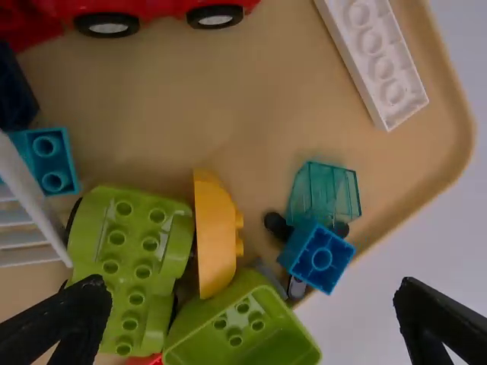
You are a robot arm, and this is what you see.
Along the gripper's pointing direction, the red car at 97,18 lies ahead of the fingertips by 7.3 centimetres.
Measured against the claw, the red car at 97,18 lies left.
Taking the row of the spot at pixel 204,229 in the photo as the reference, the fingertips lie below it.
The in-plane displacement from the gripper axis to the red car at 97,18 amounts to 6.5 centimetres to the left and 8.1 centimetres up.
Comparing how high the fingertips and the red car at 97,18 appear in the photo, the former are lower.
